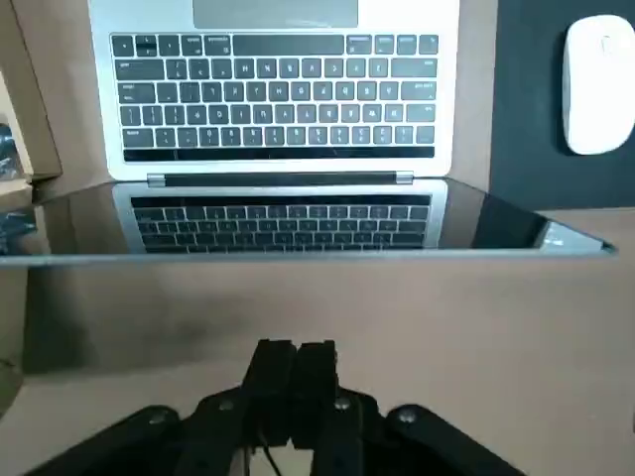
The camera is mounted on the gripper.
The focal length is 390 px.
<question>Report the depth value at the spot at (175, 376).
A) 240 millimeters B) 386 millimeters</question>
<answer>B</answer>
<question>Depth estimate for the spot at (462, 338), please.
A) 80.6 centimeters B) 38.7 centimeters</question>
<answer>B</answer>
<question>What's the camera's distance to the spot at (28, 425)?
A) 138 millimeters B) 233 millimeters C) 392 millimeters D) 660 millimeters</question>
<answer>C</answer>
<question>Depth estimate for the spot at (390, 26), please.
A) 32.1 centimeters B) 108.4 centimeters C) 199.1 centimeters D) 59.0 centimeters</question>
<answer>A</answer>
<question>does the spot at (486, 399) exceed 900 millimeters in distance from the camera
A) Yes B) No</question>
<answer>B</answer>
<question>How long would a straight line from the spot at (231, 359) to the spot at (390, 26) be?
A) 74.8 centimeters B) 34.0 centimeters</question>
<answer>B</answer>
